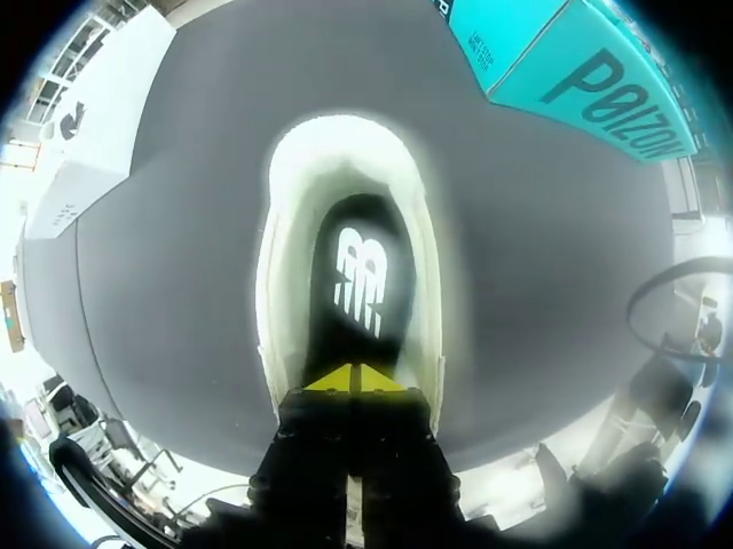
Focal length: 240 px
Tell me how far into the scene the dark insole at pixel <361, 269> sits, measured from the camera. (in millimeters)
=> around 128 millimeters
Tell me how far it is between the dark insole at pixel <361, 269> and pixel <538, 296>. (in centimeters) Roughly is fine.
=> around 17 centimeters
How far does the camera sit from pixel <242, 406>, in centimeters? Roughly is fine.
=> around 20 centimeters
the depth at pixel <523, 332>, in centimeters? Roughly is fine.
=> around 18 centimeters
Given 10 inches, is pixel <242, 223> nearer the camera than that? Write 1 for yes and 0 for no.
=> 1
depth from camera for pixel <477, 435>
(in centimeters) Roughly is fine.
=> around 19 centimeters
